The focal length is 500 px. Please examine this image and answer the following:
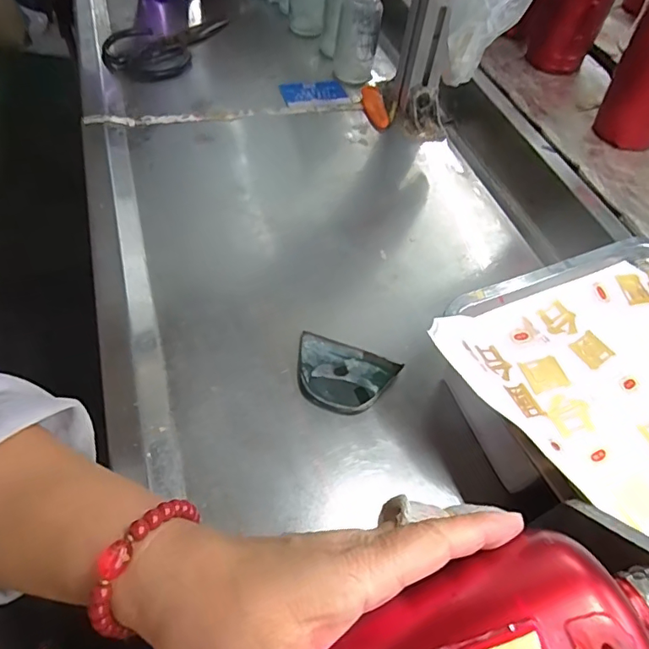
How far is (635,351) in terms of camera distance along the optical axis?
38.7 cm

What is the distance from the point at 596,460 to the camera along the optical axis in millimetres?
325

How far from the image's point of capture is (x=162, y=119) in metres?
0.58

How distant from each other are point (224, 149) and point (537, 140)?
35.3 cm

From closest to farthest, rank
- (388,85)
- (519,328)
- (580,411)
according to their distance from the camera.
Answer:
(580,411)
(519,328)
(388,85)

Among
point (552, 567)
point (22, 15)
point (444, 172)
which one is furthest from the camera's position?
point (22, 15)

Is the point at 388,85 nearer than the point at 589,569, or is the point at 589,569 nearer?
the point at 589,569

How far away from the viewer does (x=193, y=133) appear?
1.907 feet

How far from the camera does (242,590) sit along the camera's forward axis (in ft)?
0.58

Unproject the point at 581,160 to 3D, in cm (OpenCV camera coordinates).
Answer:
(29.3, -18.7, 57.0)

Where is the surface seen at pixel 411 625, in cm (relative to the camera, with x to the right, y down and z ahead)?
(3.4, 11.6, 19.3)

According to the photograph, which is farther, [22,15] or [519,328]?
[22,15]

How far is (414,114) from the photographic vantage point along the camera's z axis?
0.62m

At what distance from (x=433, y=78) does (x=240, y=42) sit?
0.30 metres

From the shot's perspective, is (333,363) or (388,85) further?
(388,85)

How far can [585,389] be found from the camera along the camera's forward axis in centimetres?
35.7

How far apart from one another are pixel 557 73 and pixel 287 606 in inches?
30.77

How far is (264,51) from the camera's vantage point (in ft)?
2.42

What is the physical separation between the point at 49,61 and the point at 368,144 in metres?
1.73

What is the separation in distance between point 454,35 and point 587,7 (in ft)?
1.05

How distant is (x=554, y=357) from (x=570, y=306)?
5.7cm

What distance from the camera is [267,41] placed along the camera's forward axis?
0.74 meters

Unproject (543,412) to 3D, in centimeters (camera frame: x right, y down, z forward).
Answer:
(15.0, 6.0, 34.2)
